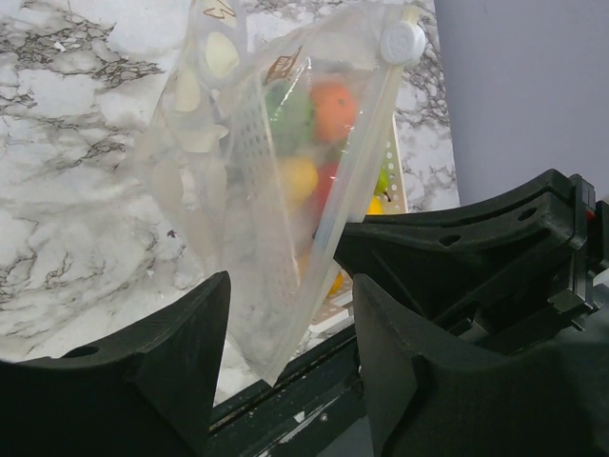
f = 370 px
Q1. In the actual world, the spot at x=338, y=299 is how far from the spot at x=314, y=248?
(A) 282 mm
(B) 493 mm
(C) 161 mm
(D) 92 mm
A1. A

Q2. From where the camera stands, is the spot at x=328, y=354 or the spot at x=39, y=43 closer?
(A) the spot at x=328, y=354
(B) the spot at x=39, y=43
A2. B

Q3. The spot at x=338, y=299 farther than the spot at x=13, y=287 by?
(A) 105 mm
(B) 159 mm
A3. B

